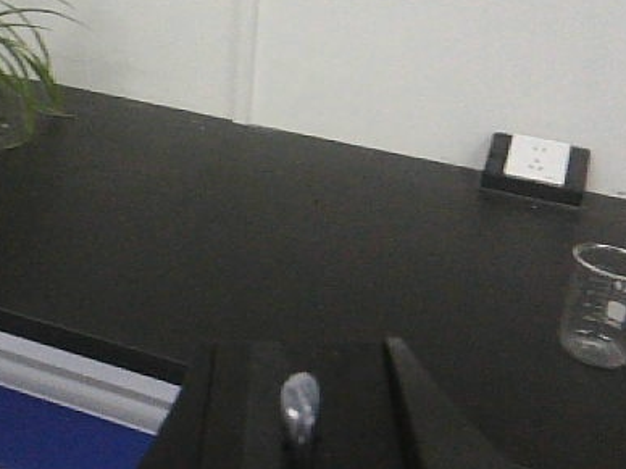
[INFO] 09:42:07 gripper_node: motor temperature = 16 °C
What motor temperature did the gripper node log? The gripper node logged a motor temperature of 16 °C.
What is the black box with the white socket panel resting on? It is resting on the black tabletop, near the white wall.
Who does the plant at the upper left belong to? I can't tell who owns the plant from a photo.
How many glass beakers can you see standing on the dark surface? There is one glass beaker on the dark surface.
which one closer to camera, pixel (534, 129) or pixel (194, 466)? Looks like pixel (194, 466).
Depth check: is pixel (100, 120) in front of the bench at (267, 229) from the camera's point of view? Nope.
